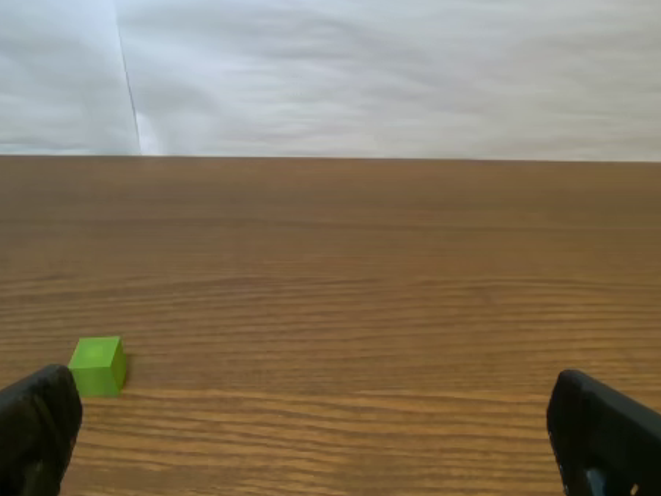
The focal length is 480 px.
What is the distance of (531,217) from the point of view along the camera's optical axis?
0.513 meters

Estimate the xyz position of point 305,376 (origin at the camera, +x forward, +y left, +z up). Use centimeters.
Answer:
(32.1, 1.7, -8.6)

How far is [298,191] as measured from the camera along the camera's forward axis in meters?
0.552

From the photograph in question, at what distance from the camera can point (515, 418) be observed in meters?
0.298

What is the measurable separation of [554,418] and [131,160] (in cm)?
61.5

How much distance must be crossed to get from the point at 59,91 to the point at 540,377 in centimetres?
61.0

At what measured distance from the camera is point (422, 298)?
0.395m

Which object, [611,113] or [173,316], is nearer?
[173,316]

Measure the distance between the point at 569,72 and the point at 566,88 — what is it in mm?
19

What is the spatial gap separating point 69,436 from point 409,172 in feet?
1.791

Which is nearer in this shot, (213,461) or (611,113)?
(213,461)

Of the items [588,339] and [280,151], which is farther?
[280,151]

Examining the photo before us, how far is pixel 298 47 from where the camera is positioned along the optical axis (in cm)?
55.6

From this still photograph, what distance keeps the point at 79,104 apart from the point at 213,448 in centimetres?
49.9

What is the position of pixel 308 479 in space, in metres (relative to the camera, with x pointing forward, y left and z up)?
(0.260, 0.012, -0.126)

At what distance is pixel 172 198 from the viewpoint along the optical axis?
1.728 feet

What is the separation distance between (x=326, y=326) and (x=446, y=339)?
0.293ft

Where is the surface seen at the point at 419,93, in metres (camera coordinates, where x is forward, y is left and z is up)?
(0.589, -0.109, 0.189)

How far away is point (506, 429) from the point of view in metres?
0.291

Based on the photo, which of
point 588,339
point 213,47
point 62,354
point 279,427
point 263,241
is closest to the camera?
point 279,427

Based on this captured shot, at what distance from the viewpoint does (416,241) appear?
1.535 feet

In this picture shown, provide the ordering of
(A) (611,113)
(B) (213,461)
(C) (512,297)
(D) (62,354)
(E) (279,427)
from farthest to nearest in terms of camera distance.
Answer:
(A) (611,113), (C) (512,297), (D) (62,354), (E) (279,427), (B) (213,461)

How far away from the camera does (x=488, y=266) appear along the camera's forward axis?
43.6cm
